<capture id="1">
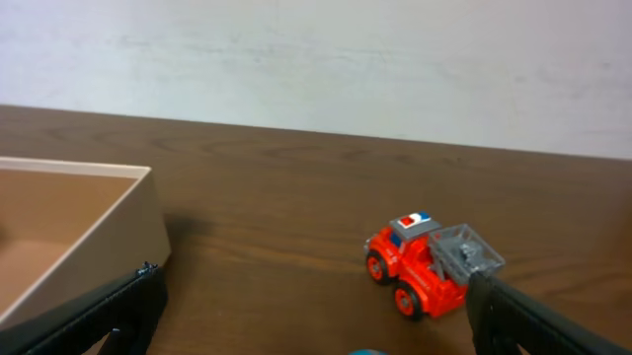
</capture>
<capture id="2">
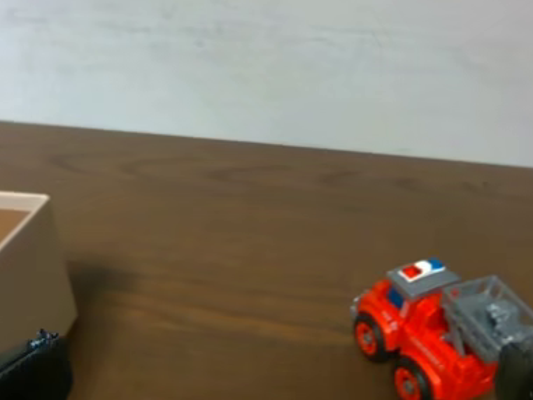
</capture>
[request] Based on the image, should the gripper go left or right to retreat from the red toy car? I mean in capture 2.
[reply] left
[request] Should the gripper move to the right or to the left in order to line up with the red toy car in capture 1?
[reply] right
